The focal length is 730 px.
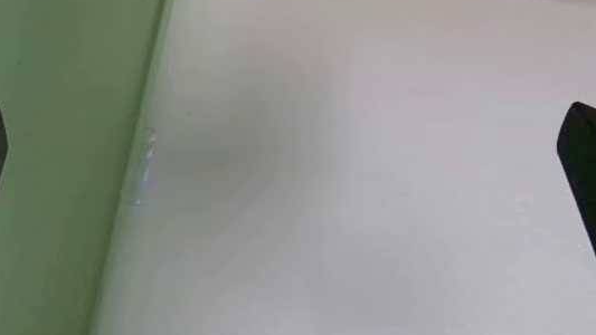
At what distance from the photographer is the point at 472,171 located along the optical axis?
295 mm

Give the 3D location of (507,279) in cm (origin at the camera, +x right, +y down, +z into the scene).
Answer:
(7.9, 4.3, 28.9)

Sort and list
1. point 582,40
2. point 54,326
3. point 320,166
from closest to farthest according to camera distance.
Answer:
point 54,326
point 320,166
point 582,40

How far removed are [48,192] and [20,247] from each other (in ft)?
0.08

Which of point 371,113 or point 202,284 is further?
point 371,113

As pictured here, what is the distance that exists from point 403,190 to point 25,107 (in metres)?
0.15

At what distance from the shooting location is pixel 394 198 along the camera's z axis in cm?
28.9

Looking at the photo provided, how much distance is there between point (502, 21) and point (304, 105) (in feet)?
0.30

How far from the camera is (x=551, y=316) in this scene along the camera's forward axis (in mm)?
288

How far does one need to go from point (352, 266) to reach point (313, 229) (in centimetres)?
2.0

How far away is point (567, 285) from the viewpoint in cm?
29.2

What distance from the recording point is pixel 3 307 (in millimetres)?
261

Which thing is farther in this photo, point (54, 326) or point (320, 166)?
point (320, 166)

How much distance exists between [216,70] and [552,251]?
149 millimetres

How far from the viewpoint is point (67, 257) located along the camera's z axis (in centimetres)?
26.7

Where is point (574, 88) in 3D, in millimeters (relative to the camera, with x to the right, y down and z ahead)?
(111, -32, 307)

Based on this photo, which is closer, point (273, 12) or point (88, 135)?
point (88, 135)

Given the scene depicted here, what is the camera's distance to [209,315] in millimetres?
271

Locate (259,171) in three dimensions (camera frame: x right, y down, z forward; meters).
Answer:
(-0.015, 0.001, 0.284)

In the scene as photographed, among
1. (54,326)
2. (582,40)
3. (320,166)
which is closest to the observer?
(54,326)

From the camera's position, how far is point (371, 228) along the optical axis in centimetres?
28.6

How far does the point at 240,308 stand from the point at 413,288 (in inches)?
2.60

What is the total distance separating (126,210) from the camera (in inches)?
10.78
